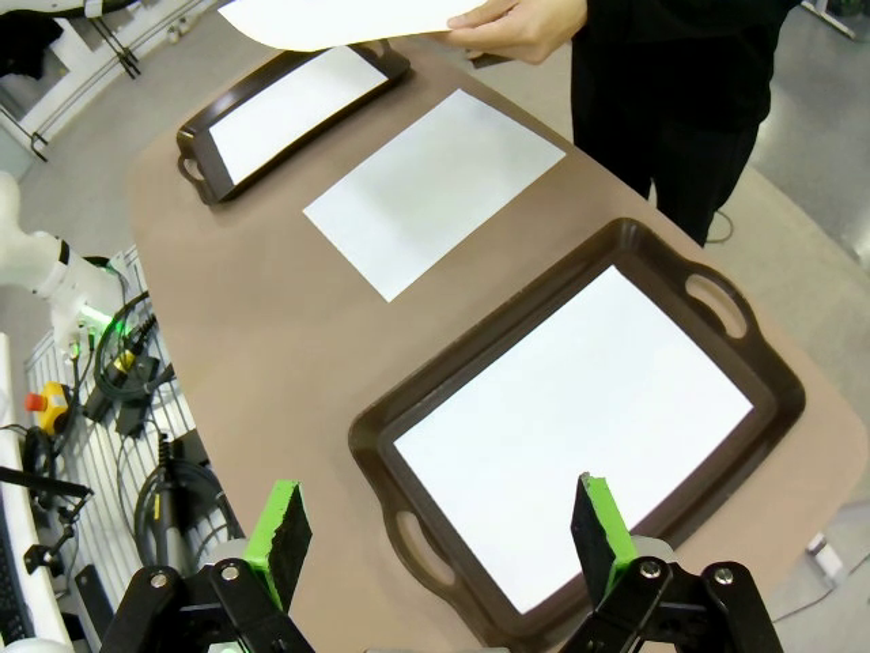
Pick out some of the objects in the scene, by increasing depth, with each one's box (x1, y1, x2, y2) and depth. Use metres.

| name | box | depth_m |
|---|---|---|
| brown serving tray | [349, 219, 805, 653] | 0.460 |
| brown serving tray | [177, 41, 411, 205] | 0.758 |

